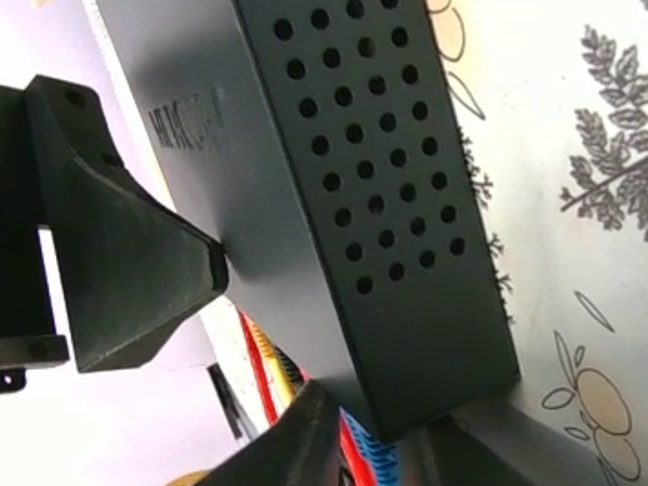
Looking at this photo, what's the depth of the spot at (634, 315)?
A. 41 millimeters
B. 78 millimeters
B. 78 millimeters
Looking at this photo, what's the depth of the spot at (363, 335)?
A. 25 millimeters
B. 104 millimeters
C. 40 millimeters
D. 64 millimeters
B. 104 millimeters
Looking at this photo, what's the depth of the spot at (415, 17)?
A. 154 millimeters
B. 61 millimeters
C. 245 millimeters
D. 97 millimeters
D. 97 millimeters
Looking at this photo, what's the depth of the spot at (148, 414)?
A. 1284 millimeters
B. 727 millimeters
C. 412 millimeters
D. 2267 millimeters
B. 727 millimeters
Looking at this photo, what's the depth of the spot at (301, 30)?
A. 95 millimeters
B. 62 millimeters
A. 95 millimeters
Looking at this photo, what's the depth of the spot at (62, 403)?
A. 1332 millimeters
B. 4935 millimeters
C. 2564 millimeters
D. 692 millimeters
D. 692 millimeters
